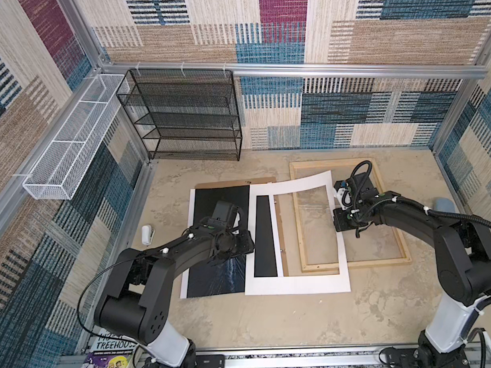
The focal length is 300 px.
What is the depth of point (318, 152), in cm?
126.9
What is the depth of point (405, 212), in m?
0.629
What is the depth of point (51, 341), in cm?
74.7
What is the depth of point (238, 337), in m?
0.802
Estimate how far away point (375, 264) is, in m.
0.907
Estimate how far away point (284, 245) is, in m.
0.972
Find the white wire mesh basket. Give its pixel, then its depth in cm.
(57, 174), 71.4 cm
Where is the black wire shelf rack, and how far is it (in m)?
(178, 114), 1.129 m
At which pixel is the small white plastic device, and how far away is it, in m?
(147, 233), 0.964 m
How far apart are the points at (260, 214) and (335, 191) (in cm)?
27.9
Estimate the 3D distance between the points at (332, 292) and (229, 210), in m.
0.390
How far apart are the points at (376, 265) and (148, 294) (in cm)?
66.8
